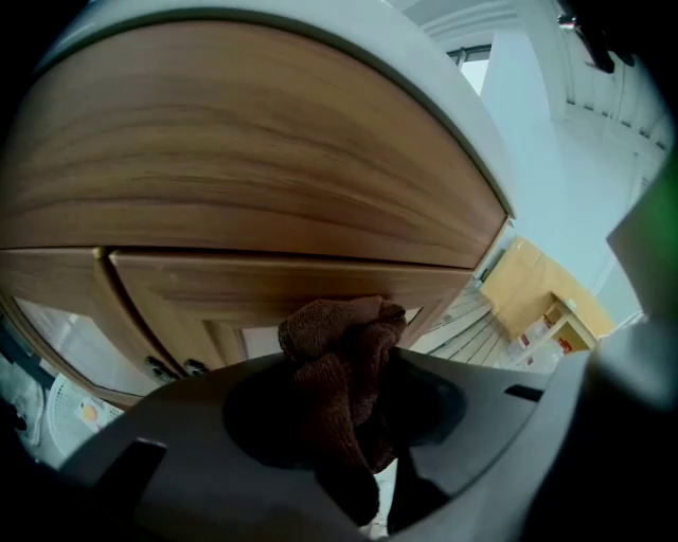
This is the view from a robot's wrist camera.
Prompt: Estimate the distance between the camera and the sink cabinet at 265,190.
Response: Approximately 4.9 centimetres.

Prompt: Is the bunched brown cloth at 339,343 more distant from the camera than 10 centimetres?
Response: no

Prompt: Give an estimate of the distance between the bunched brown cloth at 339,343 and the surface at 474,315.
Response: Somewhere around 150.7 centimetres.

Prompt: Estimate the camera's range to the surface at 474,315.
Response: Estimated at 106.7 centimetres.

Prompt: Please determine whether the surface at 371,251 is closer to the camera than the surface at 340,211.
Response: no

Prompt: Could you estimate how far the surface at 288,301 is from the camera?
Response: Approximately 8.1 centimetres.

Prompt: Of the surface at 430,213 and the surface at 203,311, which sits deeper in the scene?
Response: The surface at 430,213 is the farther one.

